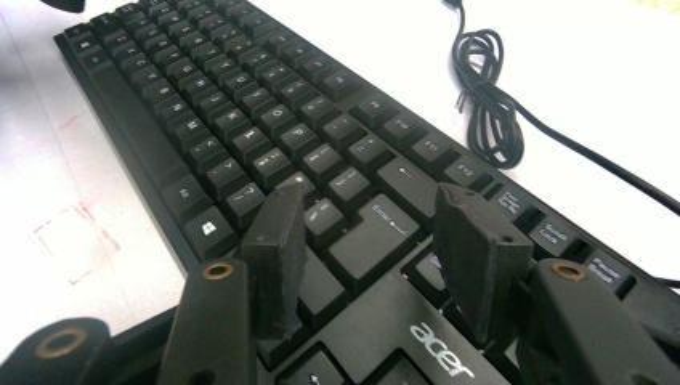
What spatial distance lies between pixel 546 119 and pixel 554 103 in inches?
0.64

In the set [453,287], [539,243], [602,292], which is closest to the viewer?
[602,292]

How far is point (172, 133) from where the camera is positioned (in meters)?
0.180

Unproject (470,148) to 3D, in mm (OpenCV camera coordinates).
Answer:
(71, -23, 187)

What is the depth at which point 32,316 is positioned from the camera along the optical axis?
0.144 metres

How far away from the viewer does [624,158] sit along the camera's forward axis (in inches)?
7.05

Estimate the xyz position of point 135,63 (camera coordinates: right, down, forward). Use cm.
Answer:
(-12.8, -8.1, 21.7)

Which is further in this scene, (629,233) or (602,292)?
(629,233)

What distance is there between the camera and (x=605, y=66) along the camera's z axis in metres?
0.224

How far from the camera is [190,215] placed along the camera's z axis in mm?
149

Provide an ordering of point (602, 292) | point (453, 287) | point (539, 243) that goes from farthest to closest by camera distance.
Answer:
point (539, 243), point (453, 287), point (602, 292)

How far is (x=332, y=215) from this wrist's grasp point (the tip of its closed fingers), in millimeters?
31

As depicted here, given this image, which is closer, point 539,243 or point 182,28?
point 539,243

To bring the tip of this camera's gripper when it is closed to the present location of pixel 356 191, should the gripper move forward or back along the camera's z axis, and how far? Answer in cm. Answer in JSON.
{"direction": "forward", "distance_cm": 3.4}

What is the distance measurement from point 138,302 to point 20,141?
0.478 ft

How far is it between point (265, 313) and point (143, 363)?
0.024 m

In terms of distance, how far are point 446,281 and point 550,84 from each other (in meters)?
0.185

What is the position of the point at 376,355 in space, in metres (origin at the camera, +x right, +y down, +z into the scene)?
(0.012, 0.054, 0.114)

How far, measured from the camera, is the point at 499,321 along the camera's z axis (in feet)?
0.242

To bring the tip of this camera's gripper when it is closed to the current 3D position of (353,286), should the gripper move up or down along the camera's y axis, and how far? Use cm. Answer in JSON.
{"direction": "down", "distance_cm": 2.8}

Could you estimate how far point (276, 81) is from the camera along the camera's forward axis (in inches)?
7.61

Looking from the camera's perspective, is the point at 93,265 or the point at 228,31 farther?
the point at 228,31

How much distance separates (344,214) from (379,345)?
52 millimetres

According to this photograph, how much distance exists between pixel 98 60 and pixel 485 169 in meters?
0.241

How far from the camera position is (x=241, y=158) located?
0.166 metres

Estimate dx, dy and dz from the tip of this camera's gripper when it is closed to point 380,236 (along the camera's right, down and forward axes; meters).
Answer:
(0.007, 0.011, 0.022)

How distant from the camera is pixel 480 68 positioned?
0.227 m
